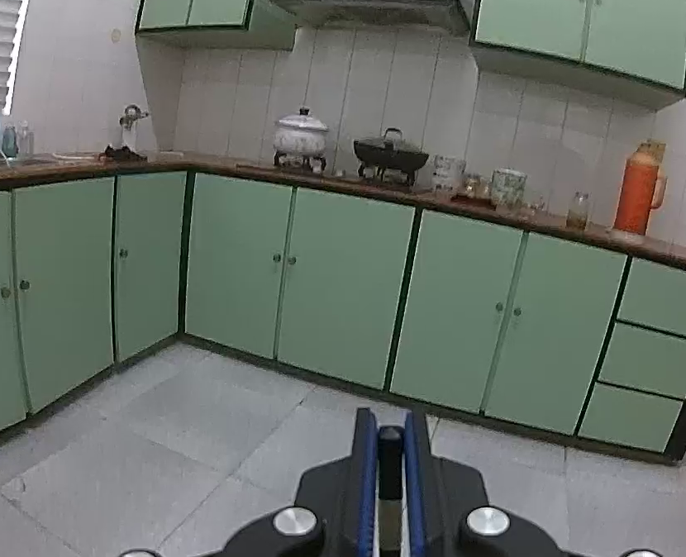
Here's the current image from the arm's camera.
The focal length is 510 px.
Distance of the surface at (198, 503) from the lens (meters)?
1.22 m
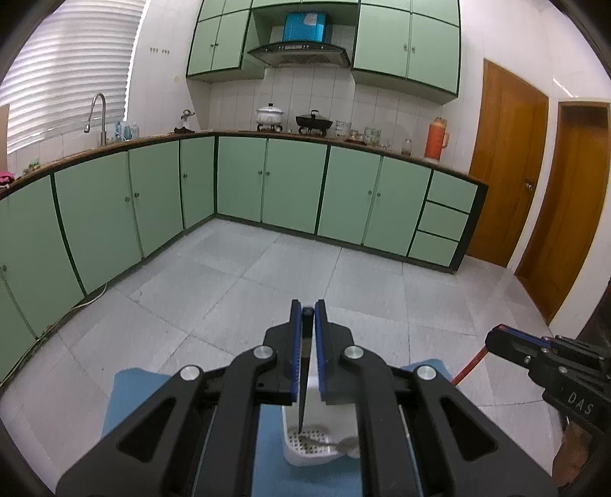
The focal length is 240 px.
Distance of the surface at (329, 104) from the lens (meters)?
1.83 m
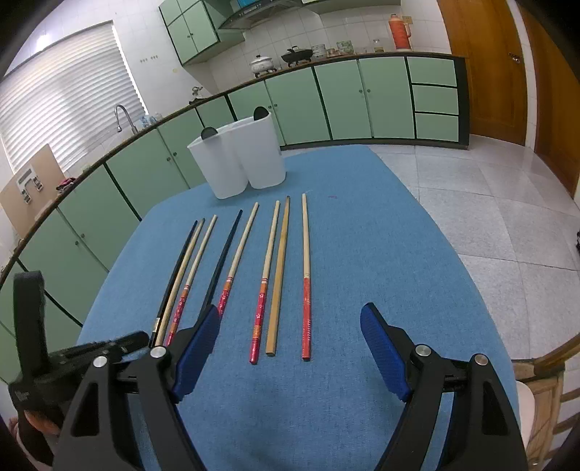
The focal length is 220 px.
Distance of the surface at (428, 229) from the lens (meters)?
0.22 m
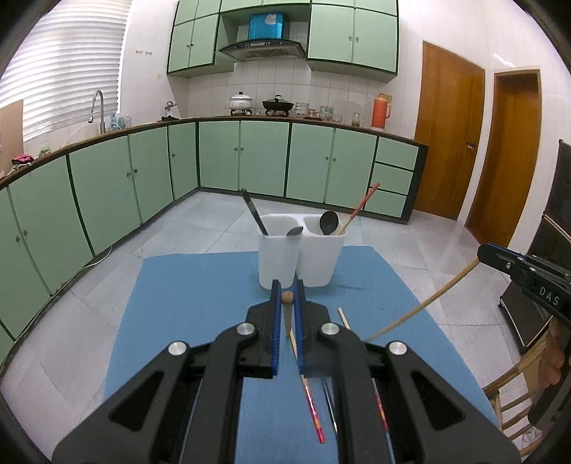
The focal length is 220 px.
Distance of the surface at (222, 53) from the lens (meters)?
1.61 m
